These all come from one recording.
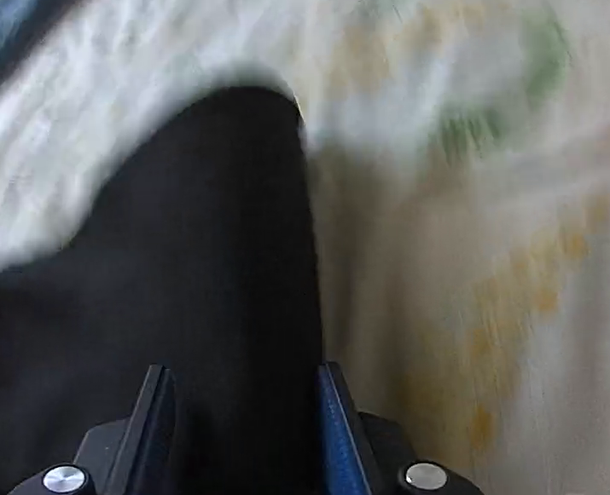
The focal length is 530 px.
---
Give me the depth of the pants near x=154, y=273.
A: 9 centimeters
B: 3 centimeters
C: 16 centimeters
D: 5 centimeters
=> C
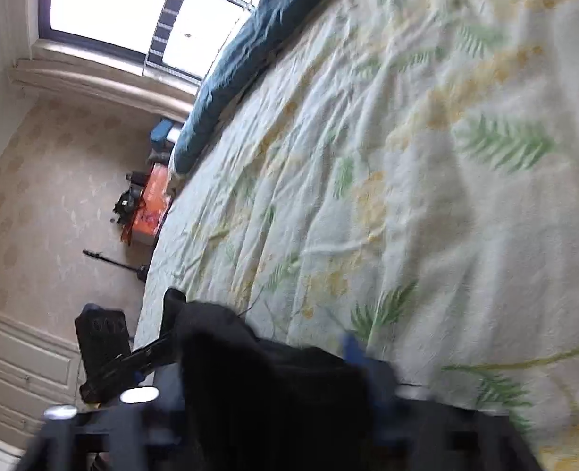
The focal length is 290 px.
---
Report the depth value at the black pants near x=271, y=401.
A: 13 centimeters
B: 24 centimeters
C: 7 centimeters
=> C
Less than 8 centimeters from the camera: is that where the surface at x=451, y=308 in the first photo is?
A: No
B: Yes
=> A
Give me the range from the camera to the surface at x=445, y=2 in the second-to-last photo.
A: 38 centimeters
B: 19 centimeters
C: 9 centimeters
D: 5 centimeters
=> B
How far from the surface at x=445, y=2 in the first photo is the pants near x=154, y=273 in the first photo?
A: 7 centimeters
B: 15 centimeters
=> B
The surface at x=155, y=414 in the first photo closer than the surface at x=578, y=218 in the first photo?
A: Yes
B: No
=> A
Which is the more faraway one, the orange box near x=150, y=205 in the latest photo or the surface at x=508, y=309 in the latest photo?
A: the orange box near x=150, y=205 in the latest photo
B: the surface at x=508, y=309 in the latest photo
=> A
